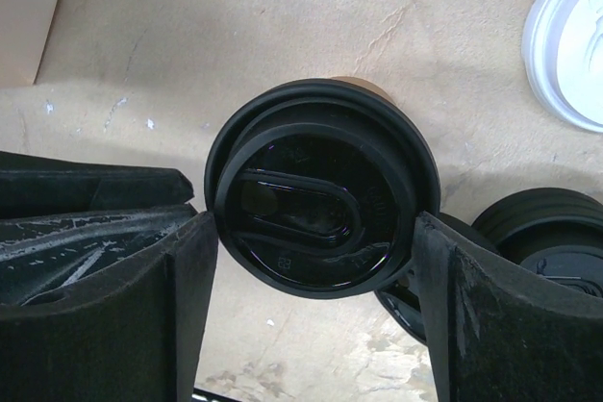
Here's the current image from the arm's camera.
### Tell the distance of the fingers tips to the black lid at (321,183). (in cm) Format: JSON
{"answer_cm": 1.7}

